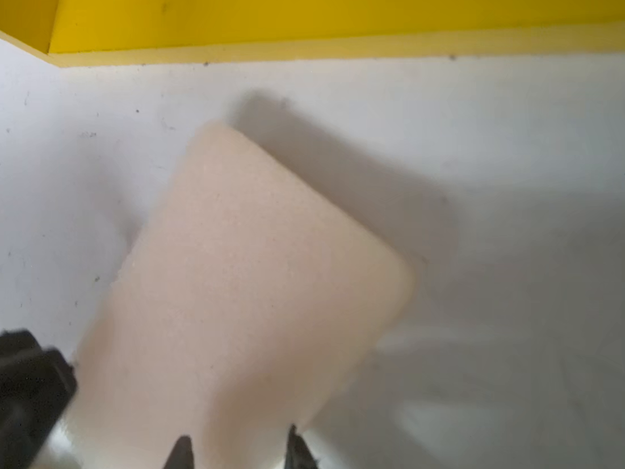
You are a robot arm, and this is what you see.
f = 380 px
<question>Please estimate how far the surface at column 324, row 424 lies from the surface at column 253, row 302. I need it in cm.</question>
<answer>3.9 cm</answer>
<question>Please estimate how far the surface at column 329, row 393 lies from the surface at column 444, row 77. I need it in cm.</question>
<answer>8.5 cm</answer>
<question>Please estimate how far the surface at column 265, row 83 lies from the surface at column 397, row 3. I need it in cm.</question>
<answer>4.6 cm</answer>
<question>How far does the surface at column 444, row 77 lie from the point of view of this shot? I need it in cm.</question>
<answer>11.2 cm</answer>
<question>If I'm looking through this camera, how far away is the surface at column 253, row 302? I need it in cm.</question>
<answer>10.9 cm</answer>
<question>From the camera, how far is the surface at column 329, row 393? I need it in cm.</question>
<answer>10.6 cm</answer>
